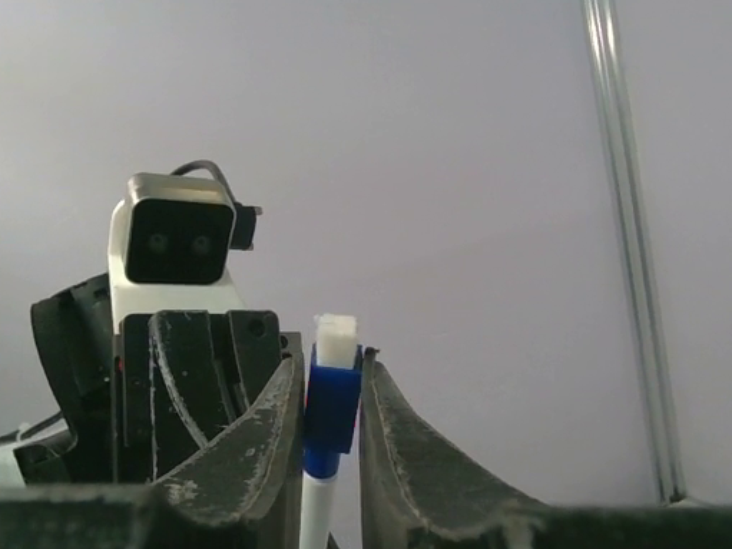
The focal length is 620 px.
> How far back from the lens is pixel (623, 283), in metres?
It's roughly 0.943 metres from the lens.
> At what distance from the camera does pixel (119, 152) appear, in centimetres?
Roughly 69.5 centimetres.
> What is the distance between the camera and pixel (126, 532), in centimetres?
It's 3.2 centimetres away.
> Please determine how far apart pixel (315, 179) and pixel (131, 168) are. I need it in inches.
Somewhere around 8.6 inches.
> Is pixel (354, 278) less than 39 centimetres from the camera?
No.
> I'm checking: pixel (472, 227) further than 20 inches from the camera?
Yes.
